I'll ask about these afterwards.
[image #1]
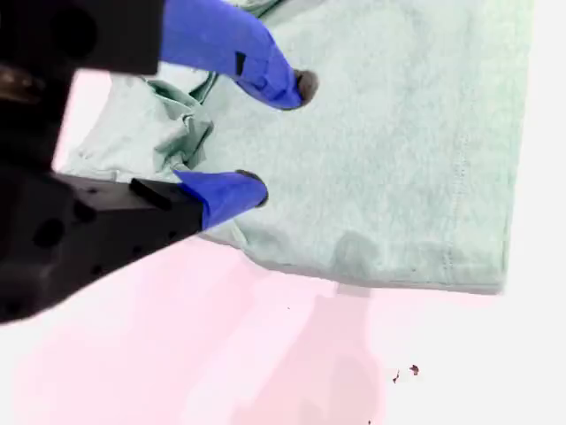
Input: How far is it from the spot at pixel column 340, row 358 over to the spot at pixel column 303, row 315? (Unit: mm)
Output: around 24 millimetres
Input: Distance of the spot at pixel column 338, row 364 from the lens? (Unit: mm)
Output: around 142 millimetres
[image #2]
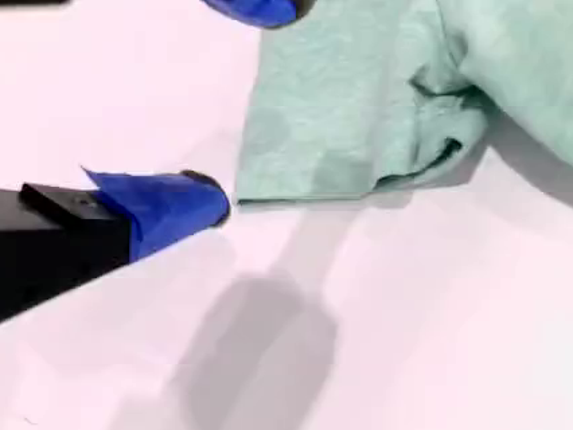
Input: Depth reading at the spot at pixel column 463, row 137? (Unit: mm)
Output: around 127 millimetres
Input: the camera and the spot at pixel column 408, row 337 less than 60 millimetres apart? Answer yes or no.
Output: no
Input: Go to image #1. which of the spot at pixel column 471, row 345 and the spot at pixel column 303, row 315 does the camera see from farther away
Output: the spot at pixel column 303, row 315
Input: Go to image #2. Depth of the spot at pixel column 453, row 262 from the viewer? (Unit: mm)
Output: around 125 millimetres
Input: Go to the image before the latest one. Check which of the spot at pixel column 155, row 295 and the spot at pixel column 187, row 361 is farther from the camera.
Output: the spot at pixel column 155, row 295
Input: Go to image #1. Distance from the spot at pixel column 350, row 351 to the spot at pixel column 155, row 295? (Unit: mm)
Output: around 124 millimetres
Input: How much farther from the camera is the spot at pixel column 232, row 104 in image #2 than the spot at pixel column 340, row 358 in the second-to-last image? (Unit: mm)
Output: 52 millimetres
